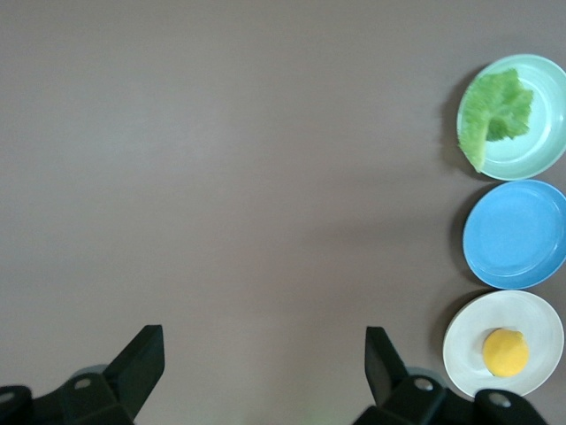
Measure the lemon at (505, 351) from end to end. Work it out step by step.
Physical size ≈ 8.3 cm
Opposite edges: (505, 328), (505, 376)
Apparent size = 376 − 328 = 48 px
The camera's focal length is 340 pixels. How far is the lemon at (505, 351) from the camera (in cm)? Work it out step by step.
Distance = focal length × physical size ÷ apparent size = 340 × 8.3 ÷ 48 = 58.8 cm
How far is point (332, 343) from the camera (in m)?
0.65
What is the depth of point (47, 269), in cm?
60.2
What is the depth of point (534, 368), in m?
0.66
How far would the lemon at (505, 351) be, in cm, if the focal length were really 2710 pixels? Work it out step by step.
Distance = focal length × physical size ÷ apparent size = 2710 × 8.3 ÷ 48 = 468.6 cm
